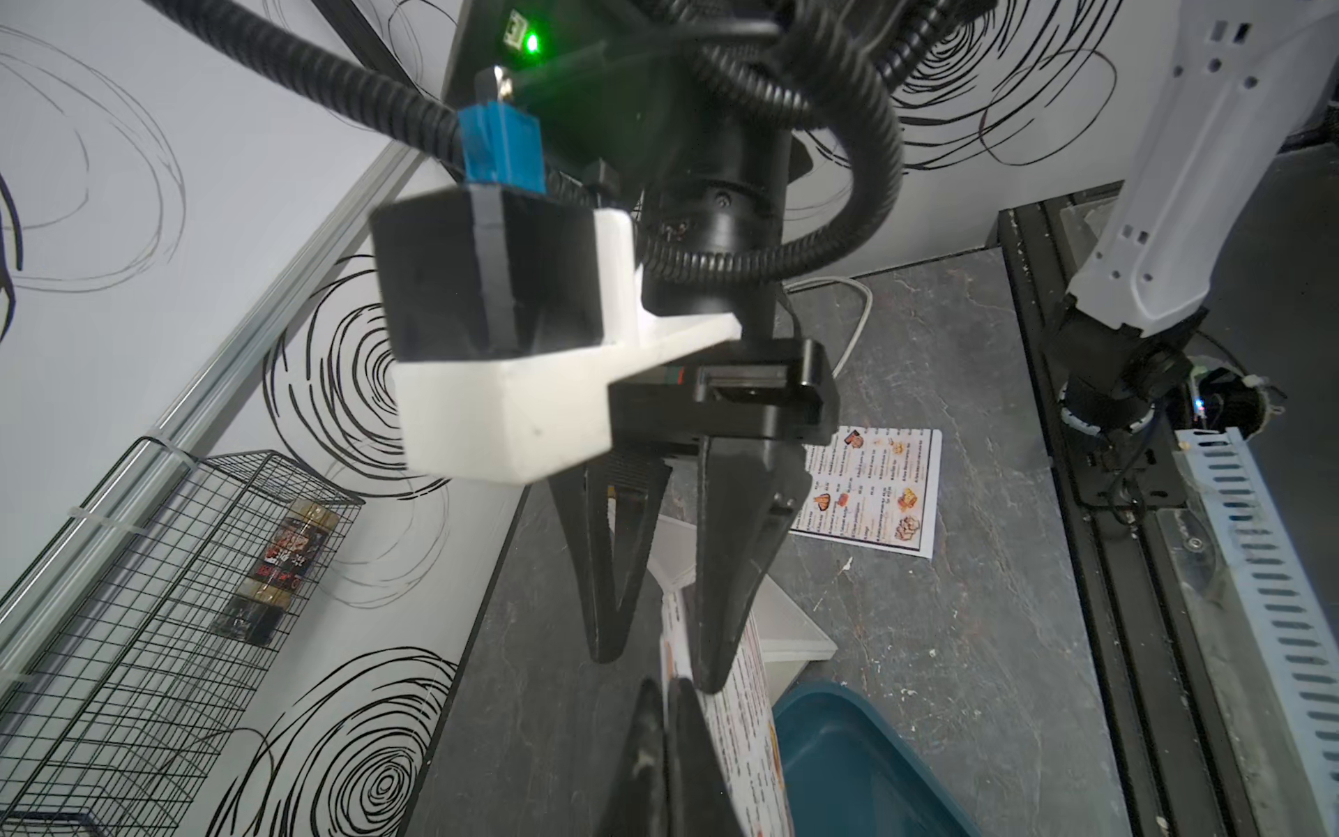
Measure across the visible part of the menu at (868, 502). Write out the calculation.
Actual size: about 13.5 cm
Endpoints: (861, 544), (881, 428)
Size in pixels = sqrt((881 - 861)^2 + (544 - 428)^2) = 118 px
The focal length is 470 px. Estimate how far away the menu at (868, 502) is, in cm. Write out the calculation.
Depth = focal length * actual size / size in pixels = 470 * 13.5 / 118 = 53.8 cm
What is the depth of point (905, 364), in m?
0.593
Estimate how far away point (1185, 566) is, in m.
0.380
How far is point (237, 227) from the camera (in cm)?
51.5
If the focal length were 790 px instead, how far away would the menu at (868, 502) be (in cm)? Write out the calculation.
Depth = focal length * actual size / size in pixels = 790 * 13.5 / 118 = 90.4 cm
